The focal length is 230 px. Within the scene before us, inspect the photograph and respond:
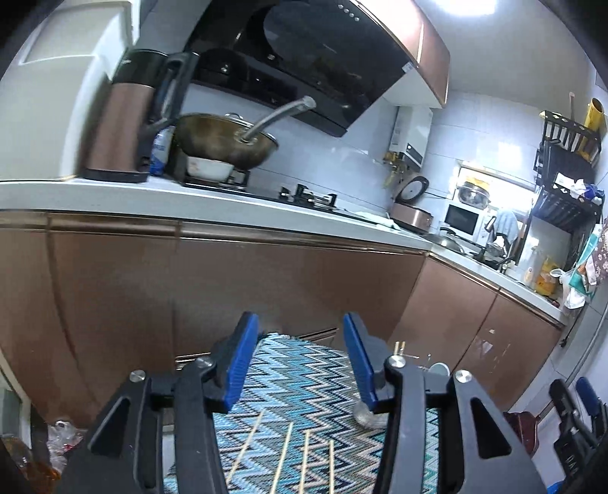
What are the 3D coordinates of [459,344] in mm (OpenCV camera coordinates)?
(816, 455, 931)

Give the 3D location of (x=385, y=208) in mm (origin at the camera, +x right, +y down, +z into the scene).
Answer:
(649, -366, 1679)

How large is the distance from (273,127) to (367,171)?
0.73m

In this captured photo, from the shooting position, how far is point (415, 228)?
56.67 inches

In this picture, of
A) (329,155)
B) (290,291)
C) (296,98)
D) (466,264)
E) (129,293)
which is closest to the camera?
(129,293)

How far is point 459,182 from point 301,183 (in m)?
1.26

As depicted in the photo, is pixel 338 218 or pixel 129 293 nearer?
pixel 129 293

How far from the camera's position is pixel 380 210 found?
5.426ft

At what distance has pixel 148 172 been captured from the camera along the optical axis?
0.36 meters

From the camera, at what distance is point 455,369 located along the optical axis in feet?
3.03

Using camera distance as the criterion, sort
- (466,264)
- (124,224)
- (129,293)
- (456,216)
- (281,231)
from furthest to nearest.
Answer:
(456,216), (466,264), (281,231), (129,293), (124,224)

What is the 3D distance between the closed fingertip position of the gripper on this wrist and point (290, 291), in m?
0.47

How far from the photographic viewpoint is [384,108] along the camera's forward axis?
129.0cm

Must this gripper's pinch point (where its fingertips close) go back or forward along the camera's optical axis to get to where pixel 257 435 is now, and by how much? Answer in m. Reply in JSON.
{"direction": "forward", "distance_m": 0.181}

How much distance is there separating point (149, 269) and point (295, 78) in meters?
0.87

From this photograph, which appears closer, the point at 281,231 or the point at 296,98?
the point at 281,231

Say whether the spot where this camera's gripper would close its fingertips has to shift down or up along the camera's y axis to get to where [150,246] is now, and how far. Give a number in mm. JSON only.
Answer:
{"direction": "up", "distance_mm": 50}

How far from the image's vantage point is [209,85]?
684 millimetres

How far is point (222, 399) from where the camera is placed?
68mm

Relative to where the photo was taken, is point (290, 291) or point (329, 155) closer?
point (290, 291)

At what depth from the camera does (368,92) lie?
866 mm

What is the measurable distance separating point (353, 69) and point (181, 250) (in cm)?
94.9

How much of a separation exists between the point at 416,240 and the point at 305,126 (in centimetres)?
76.4

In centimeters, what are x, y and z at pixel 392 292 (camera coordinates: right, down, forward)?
(42.2, 17.0, 100.8)

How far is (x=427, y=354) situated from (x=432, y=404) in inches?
50.56

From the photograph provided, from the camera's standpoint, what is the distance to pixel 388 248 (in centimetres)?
82.3

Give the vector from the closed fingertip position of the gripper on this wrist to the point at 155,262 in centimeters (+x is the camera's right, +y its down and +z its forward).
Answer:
(-25.9, -2.4, 22.9)
